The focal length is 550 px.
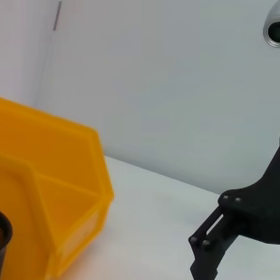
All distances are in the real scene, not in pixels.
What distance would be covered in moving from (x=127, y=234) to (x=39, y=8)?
0.353 meters

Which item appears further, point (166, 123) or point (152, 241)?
point (166, 123)

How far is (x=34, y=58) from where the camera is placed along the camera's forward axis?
83.0 centimetres

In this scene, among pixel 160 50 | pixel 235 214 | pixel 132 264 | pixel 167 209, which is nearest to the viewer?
pixel 235 214

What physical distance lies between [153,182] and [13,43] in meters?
0.271

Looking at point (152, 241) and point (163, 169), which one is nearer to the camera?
point (152, 241)

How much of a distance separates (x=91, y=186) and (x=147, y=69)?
336mm

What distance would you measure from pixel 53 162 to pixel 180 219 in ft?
0.716

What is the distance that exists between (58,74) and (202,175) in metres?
0.274

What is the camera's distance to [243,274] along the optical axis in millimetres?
598

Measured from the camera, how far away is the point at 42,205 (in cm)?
42.3

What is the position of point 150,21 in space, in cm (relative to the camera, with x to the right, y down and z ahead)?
(1.5, -17.4, 82.2)

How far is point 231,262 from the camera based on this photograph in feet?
2.031

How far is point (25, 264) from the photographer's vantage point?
1.448ft

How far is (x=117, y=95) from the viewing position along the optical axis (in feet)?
2.836

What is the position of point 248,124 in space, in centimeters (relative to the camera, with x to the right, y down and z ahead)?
(16.4, -2.4, 82.3)

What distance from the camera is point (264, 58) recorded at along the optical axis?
79.5 cm

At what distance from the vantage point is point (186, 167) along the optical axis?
864 millimetres

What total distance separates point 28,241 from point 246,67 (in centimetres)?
47.9

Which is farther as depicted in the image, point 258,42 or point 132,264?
point 258,42

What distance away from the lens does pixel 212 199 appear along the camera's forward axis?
80.6 cm

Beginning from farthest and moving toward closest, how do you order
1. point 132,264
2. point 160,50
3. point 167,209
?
point 160,50, point 167,209, point 132,264

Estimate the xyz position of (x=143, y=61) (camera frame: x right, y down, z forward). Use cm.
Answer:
(0.6, -11.9, 84.0)
